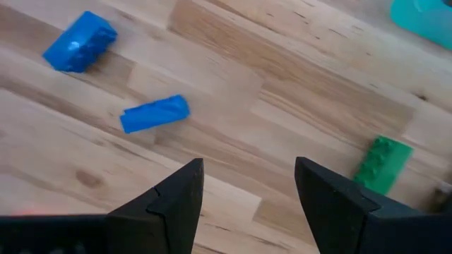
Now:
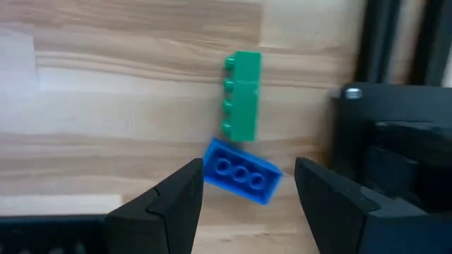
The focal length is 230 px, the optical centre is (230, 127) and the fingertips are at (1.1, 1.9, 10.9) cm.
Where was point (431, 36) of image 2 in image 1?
out of view
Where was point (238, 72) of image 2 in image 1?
[393, 154]
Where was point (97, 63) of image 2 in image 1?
[292, 109]
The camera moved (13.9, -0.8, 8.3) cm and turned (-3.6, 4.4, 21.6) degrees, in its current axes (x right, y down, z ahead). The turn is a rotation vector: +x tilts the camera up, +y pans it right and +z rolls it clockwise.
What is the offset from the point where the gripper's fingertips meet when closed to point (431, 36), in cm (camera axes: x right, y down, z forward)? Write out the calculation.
In image 1: out of view, so can't triangulate
Depth: about 19.2 cm
Right of the camera: about 17.1 cm
Down from the camera: about -7.7 cm
From the fingertips = (right, down, depth) - fingertips = (17.1, -7.7, 19.2) - (1.1, 1.9, 10.9) = (16.0, -9.6, 8.3) cm
Between the fingers? no
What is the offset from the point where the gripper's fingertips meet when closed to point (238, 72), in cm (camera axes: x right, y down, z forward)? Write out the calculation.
In image 1: (393, 154)
Lens distortion: small
With the camera's turn undone = (393, 154) rotated by (3.6, -4.4, -21.6) degrees = (364, 83)
Disparity in x = 364 - 238 = 126 px
Pixels from centre = 364 - 230 = 134 px
Depth = (focal length * move right - pixels from centre * move ahead) / disparity = (230 * 13.9 - 134 * 8.3) / 126 = (3197 - 1112.2) / 126 = 2084.8 / 126 = 16.5 cm
Right of the camera = (x - centre x) * depth / focal length = (238 - 230) * 16.5 / 230 = 0.6 cm
Down from the camera = (y - centre y) * depth / focal length = (72 - 127) * 16.5 / 230 = -3.9 cm
From the fingertips = (right, down, depth) - fingertips = (0.6, -3.9, 16.5) - (1.1, 1.9, 10.9) = (-0.5, -5.8, 5.6) cm
Between the fingers? no
